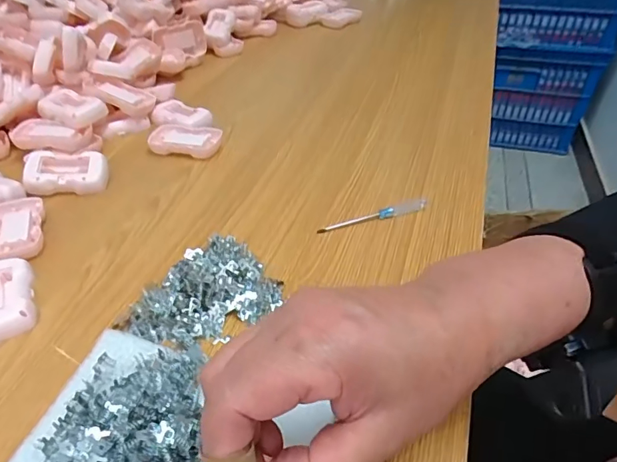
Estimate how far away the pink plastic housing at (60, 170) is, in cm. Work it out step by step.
Edges: (22, 173), (109, 173)
Physical span across the view ≈ 9.8 cm
Span in pixels = 109 - 22 = 87 px
Focal length ≈ 460 px
Depth = focal length * physical span / span in pixels = 460 * 9.8 / 87 = 51.8 cm
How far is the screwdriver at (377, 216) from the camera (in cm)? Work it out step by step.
Edges: (317, 231), (426, 203)
Physical span across the view ≈ 11.6 cm
Span in pixels = sqrt((426 - 317)^2 + (231 - 203)^2) = 113 px
Depth = focal length * physical span / span in pixels = 460 * 11.6 / 113 = 47.2 cm
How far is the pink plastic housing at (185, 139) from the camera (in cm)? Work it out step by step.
Edges: (147, 139), (221, 144)
Physical span across the view ≈ 9.5 cm
Span in pixels = sqrt((221 - 147)^2 + (144 - 139)^2) = 74 px
Depth = focal length * physical span / span in pixels = 460 * 9.5 / 74 = 59.1 cm
